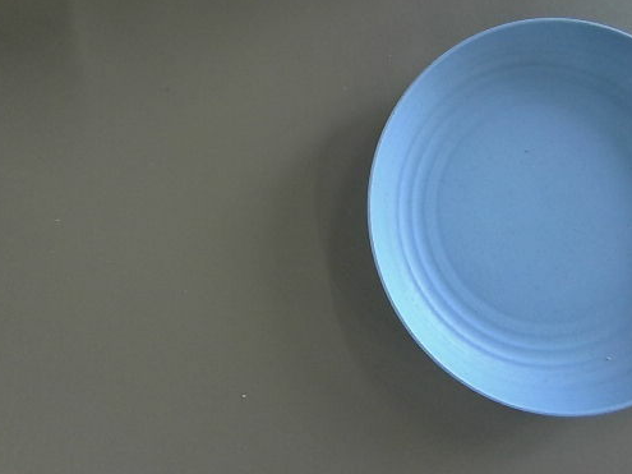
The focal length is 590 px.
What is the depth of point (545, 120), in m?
0.369
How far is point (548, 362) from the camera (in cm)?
34.7
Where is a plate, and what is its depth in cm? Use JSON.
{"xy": [553, 193], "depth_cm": 36.4}
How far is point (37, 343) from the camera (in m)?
0.340
